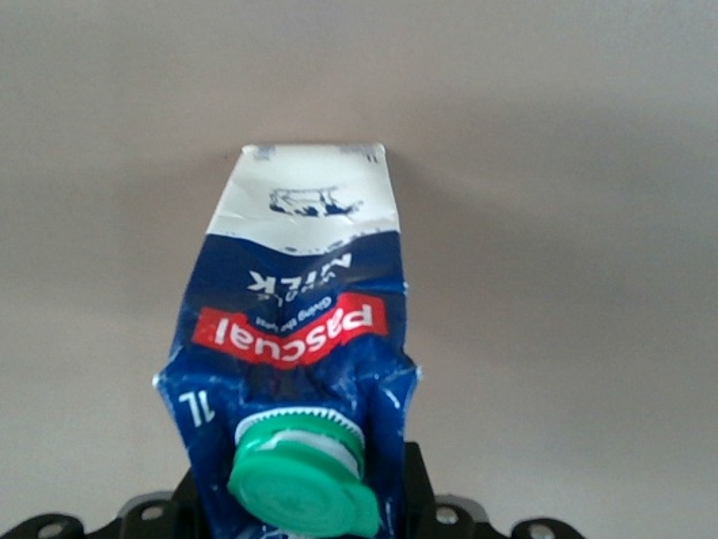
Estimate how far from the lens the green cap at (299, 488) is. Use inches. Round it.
5 in
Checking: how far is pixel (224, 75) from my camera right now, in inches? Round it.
10 in
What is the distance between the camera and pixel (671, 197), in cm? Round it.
29 cm
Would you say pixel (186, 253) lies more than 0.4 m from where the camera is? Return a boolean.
false
